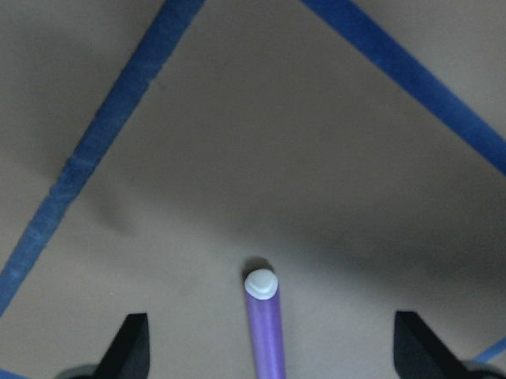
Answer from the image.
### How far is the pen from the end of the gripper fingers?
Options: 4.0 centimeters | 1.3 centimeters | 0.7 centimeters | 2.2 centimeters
4.0 centimeters

